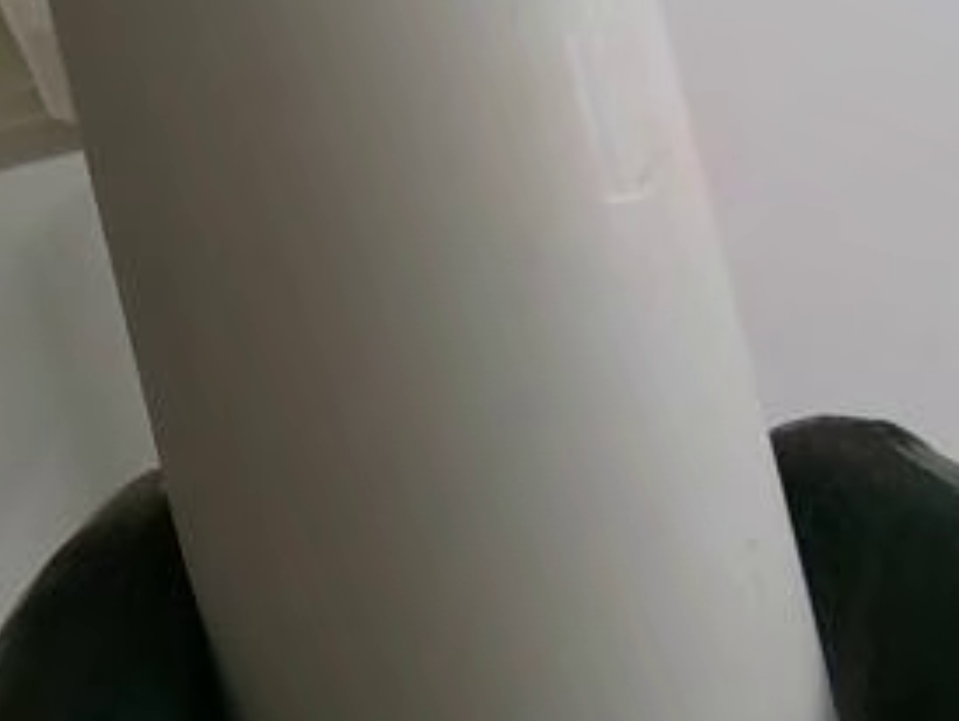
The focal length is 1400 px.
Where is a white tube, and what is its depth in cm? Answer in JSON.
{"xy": [411, 232], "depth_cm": 6.6}
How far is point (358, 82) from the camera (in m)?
0.066
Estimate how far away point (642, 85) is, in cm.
7.1
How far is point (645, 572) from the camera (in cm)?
6.6
